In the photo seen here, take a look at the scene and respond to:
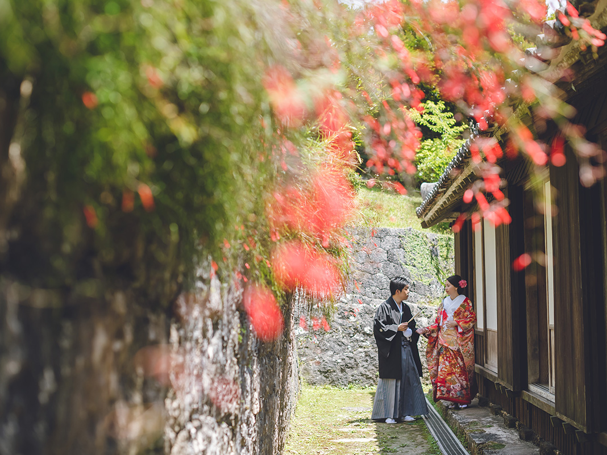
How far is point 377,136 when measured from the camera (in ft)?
13.6

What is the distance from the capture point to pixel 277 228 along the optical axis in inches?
115

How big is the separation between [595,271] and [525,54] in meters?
1.68

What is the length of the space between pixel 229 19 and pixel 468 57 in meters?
2.06

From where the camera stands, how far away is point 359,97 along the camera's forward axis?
10.6 ft

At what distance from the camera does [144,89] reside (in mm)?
1223

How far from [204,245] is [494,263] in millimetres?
6629

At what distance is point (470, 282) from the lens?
9149 millimetres

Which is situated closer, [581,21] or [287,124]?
[287,124]

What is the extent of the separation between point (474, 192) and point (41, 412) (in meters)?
6.39

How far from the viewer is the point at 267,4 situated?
5.16 feet

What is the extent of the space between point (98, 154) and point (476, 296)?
27.4 feet

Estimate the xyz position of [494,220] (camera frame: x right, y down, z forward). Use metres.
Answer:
(1.06, -0.04, 2.92)

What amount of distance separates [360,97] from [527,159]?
308cm

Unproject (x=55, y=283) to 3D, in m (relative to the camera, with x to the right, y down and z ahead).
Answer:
(-0.58, 0.13, 1.25)

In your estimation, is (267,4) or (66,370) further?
(267,4)

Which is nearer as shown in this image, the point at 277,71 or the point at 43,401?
the point at 43,401

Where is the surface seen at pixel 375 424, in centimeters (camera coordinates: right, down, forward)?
(107, 290, 775)

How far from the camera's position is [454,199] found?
774cm

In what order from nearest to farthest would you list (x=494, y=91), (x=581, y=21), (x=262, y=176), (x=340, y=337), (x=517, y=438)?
(x=262, y=176) → (x=581, y=21) → (x=494, y=91) → (x=517, y=438) → (x=340, y=337)

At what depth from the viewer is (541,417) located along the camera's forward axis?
5254mm

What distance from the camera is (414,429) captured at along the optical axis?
24.1 feet

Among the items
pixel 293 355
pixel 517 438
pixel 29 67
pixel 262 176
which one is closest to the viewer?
pixel 29 67
